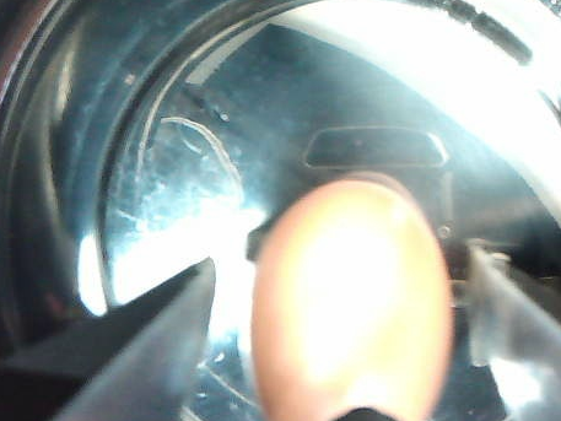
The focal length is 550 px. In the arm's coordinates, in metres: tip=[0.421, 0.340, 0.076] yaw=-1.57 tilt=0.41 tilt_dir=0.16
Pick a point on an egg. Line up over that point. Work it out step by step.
Egg: at (350, 314)
Spot straight below the gripper: (356, 264)
Error right in the picture: about 0.001 m
Error up in the picture: about -0.003 m
Picture right, in the arm's axes = (cos(yaw), sin(yaw)) = (cos(-1.57), sin(-1.57)) = (0.001, -1.000)
Picture up, in the arm's axes = (-sin(yaw), cos(yaw)) = (1.000, 0.001)
Move = error right * picture right + error up * picture up = 0.001 * (0.001, -1.000) + (-0.003) * (1.000, 0.001) = (-0.003, -0.001) m
New position = tip + move = (0.421, 0.340) + (-0.003, -0.001) = (0.418, 0.339) m
Distance to move = sqrt((-0.003)^2 + (-0.001)^2) = 0.003 m
Lined up to begin with (within 0.02 m)? 0.003 < 0.02, so yes
